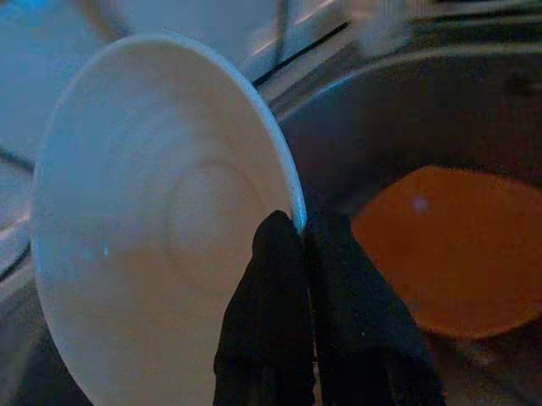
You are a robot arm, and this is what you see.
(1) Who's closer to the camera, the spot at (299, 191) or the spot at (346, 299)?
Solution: the spot at (346, 299)
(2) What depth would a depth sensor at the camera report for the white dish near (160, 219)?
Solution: approx. 6.8 inches
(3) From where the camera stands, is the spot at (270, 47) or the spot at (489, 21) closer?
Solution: the spot at (489, 21)
